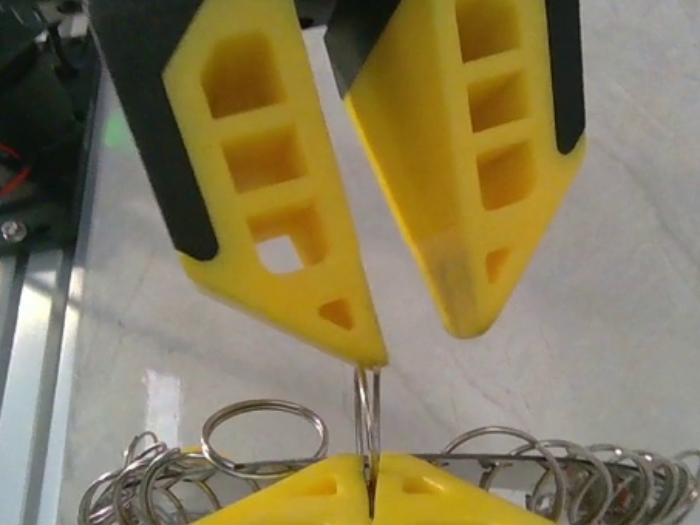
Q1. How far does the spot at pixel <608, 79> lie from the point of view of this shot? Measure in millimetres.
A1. 425

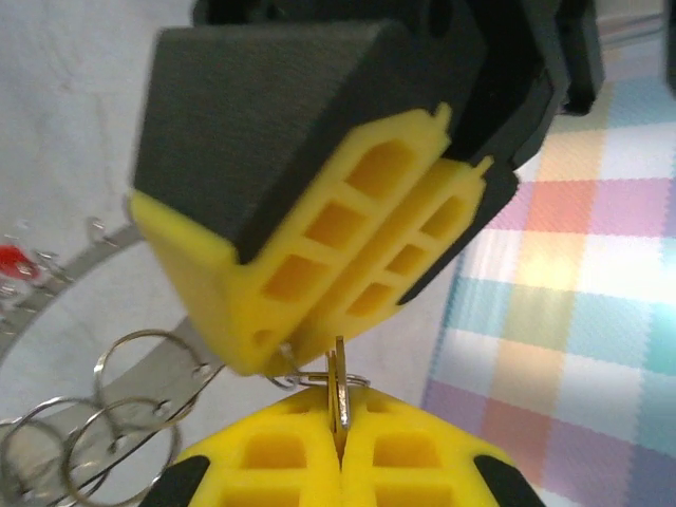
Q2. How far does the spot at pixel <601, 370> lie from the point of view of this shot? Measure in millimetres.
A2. 526

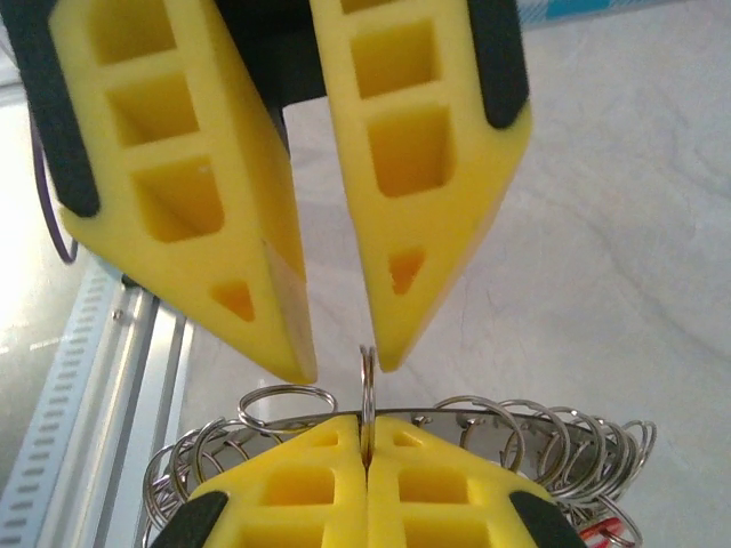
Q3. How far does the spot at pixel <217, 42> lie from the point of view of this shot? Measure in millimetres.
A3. 61

